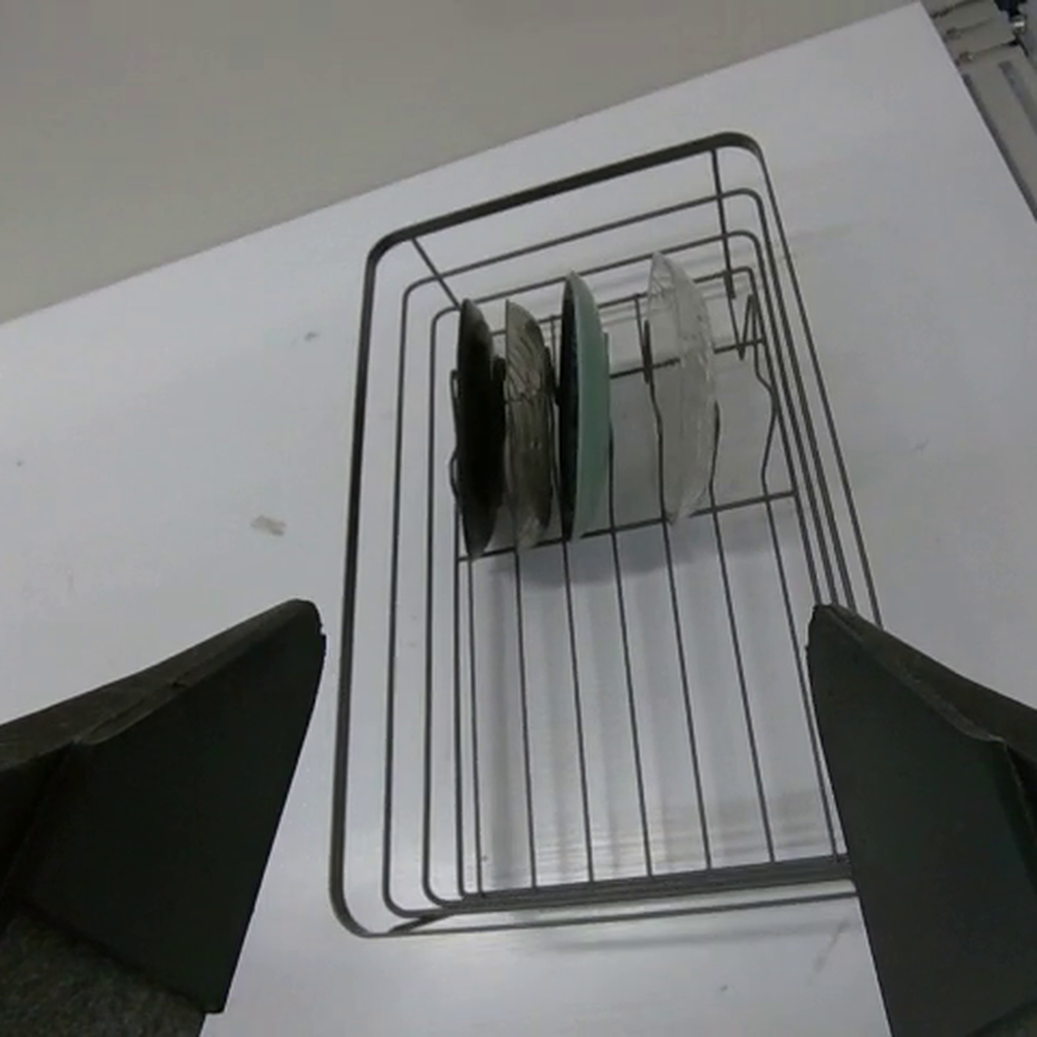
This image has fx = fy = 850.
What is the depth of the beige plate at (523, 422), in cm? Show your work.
Real size ~ 12.7 cm
Edge pixels: (530, 314), (530, 545)
Size in pixels = 545 - 314 = 231 px
Distance from the camera = focal length * real size / size in pixels = 850 * 12.7 / 231 = 46.7 cm
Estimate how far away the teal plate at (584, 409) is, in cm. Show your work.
Real size ~ 13.3 cm
Edge pixels: (586, 284), (586, 534)
Size in pixels = 534 - 284 = 250 px
Distance from the camera = focal length * real size / size in pixels = 850 * 13.3 / 250 = 45.2 cm
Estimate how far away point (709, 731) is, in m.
0.454
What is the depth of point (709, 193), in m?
0.619
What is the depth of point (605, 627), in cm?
49.7
